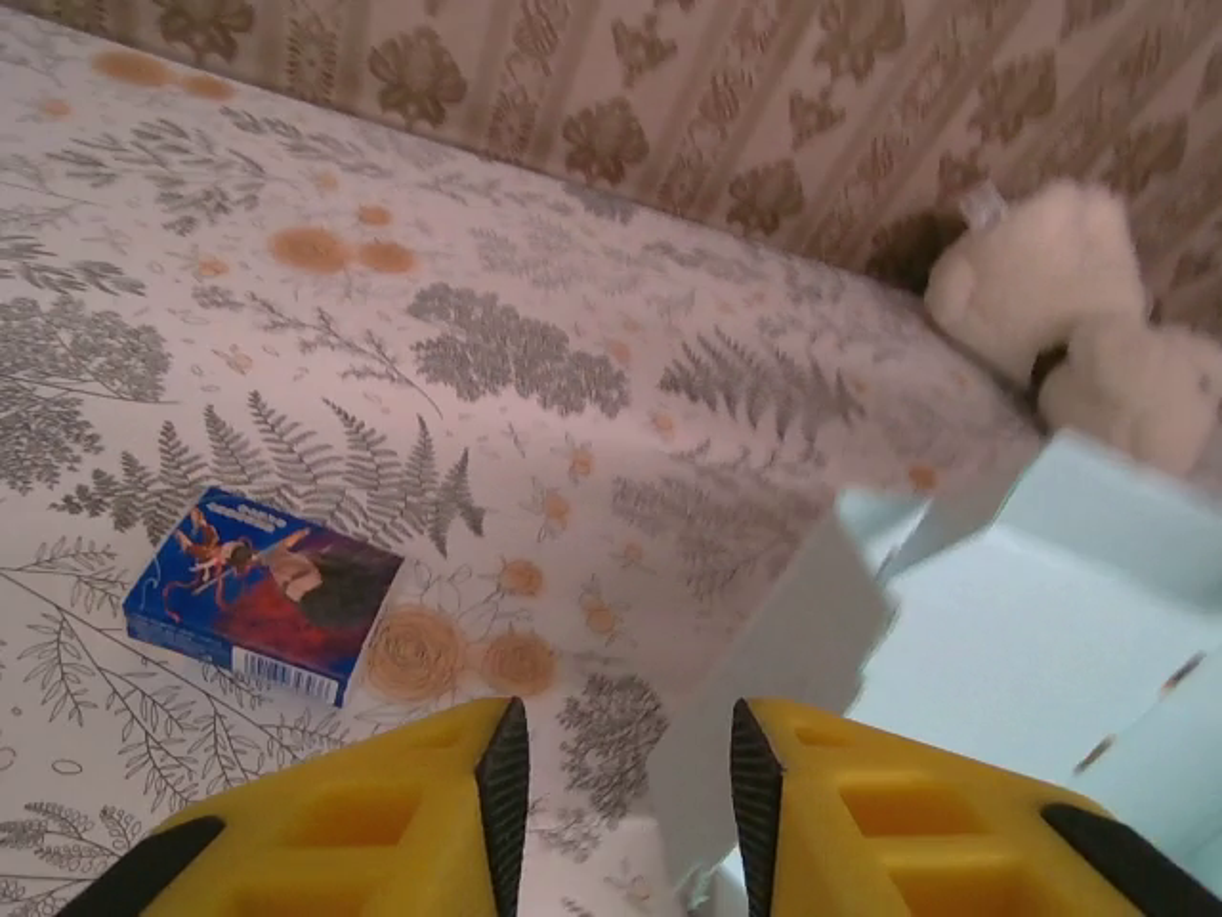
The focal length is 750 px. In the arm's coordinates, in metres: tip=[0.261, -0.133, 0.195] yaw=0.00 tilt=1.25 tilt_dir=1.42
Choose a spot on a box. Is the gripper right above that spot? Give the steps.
Box: pixel (252, 591)
Where the gripper would land: below the picture
Offset right in the picture: about -0.070 m
Offset up in the picture: about 0.098 m
Picture right, in the arm's axes = (cos(yaw), sin(yaw)) = (cos(0.00), sin(0.00)) = (1.000, 0.000)
Picture up, in the arm's axes = (-sin(yaw), cos(yaw)) = (0.000, 1.000)
Move = offset right * picture right + offset up * picture up = -0.070 * (1.000, 0.000) + 0.098 * (0.000, 1.000) = (-0.070, 0.098) m
New position = tip + move = (0.261, -0.133) + (-0.070, 0.098) = (0.191, -0.035) m
Distance to move = sqrt((-0.070)^2 + 0.098^2) = 0.120 m
Lined up (within 0.02 m)? 0.120 >= 0.02, so no
